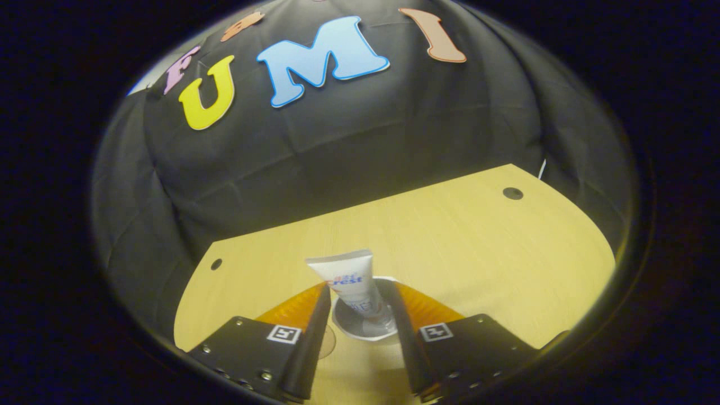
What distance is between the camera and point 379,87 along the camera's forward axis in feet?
1.26

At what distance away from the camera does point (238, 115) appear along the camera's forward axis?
0.39 meters

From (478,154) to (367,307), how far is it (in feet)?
2.01

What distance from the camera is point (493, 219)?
302mm

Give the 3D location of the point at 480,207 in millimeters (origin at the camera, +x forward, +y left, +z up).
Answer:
(346, -270, 0)

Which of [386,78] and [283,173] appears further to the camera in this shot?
[283,173]

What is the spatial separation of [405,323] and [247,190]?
624mm

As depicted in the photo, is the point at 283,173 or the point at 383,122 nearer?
the point at 383,122

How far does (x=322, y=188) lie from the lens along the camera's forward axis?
1.802 feet

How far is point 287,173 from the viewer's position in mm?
515

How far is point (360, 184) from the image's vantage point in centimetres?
54.6

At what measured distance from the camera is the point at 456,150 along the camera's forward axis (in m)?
0.49

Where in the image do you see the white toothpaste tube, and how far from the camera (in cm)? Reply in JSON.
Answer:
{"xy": [351, 284], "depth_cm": 11.2}

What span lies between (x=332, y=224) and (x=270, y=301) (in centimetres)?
26.0

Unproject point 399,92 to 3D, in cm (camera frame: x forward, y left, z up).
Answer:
(39.1, -10.4, 35.3)

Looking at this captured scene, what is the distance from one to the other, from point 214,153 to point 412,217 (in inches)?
26.01

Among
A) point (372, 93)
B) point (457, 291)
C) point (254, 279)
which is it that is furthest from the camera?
point (372, 93)

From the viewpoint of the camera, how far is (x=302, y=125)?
1.444 feet
